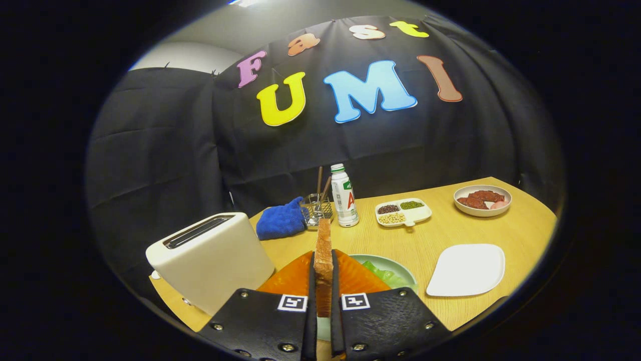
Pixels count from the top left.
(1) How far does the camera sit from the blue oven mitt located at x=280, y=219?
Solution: Approx. 50.0 centimeters.
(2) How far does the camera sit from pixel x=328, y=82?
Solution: Approx. 62.0 centimeters.
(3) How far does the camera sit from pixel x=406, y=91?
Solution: Approx. 50.5 centimeters.
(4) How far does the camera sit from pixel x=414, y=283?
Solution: Approx. 16.9 centimeters.
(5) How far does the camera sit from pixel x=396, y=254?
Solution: Approx. 29.1 centimeters.
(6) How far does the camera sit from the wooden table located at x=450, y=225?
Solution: Approx. 31.5 centimeters.
